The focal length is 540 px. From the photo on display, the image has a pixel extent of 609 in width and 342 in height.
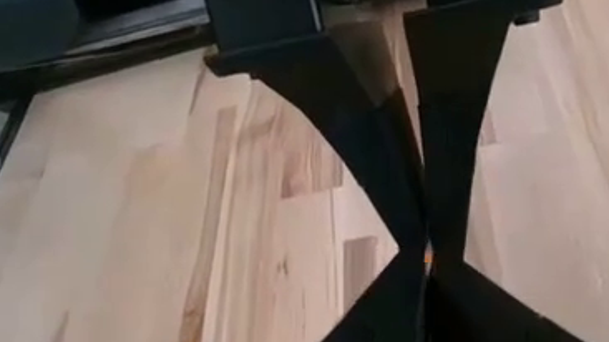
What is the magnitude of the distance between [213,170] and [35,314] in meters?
0.151

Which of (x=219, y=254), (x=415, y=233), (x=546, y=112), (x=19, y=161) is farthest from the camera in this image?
(x=19, y=161)

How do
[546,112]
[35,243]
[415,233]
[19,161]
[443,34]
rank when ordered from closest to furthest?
[443,34], [415,233], [546,112], [35,243], [19,161]

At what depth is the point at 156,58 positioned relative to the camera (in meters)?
0.515

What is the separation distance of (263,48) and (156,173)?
12.86 inches

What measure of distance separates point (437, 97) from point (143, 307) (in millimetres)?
289

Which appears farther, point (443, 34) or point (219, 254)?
point (219, 254)

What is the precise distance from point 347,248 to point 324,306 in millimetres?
37

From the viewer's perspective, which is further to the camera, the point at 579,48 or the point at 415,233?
the point at 579,48

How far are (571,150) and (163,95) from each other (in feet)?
1.092

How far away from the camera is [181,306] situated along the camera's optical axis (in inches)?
13.47

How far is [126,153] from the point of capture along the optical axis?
451mm

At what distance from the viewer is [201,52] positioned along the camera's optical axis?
49.4 centimetres

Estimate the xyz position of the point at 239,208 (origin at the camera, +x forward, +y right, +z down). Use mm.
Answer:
(370, -42, 25)

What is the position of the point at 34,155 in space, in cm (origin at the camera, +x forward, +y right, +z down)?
(50.0, -23.1, -1.3)

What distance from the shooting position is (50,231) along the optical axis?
1.413 feet

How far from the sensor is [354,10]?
13.4cm

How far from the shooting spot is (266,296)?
12.66 inches

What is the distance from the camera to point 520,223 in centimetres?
28.1

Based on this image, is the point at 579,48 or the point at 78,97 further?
the point at 78,97

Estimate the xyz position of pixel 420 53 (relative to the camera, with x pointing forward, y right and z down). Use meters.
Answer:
(0.109, 0.024, -0.024)

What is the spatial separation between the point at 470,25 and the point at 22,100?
0.548 meters

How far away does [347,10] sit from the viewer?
0.131m
